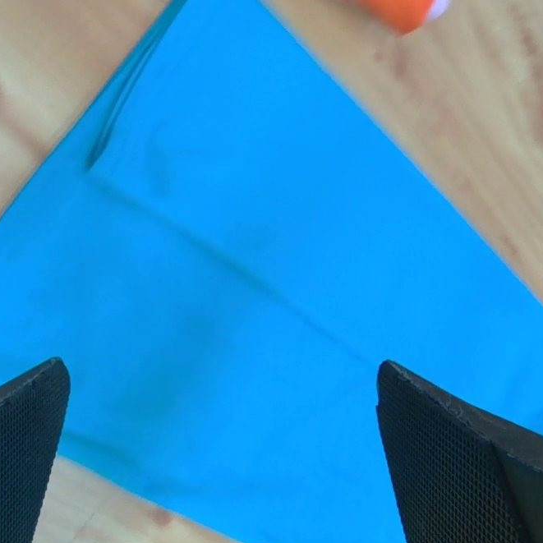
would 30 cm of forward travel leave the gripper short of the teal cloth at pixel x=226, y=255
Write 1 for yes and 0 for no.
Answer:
0
